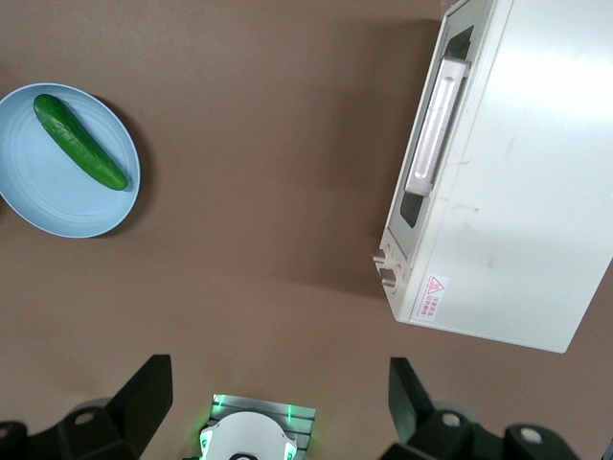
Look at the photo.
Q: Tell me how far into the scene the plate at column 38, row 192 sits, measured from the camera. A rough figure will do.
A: approximately 57 cm
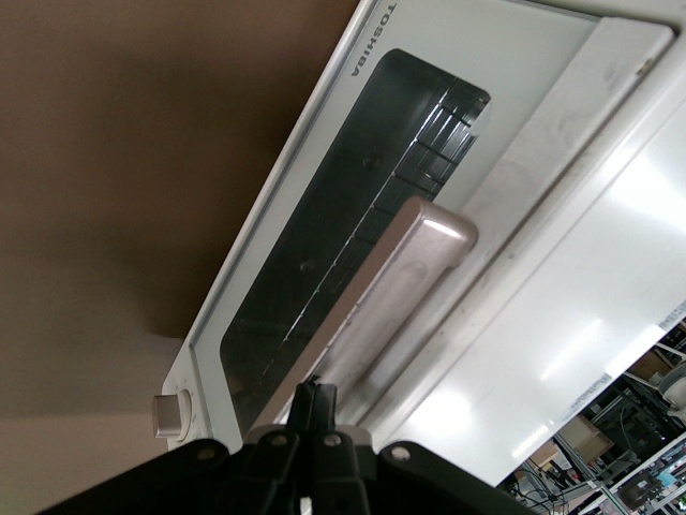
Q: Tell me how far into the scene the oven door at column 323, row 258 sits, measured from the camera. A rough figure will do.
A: approximately 22 cm
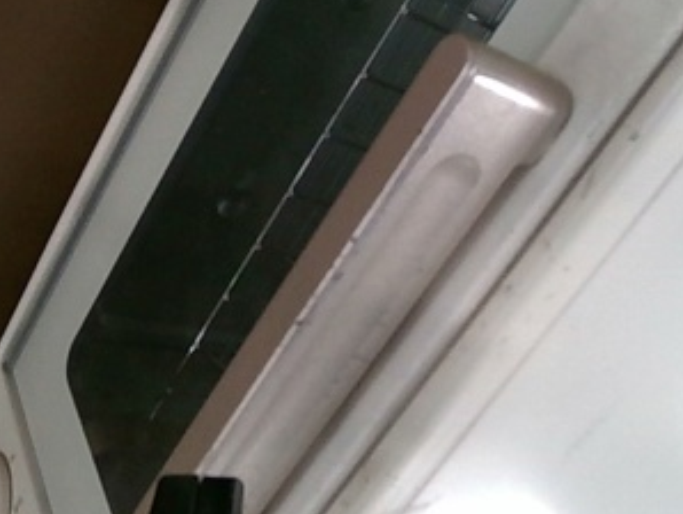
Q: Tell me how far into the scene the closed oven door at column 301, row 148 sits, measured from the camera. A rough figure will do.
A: approximately 24 cm
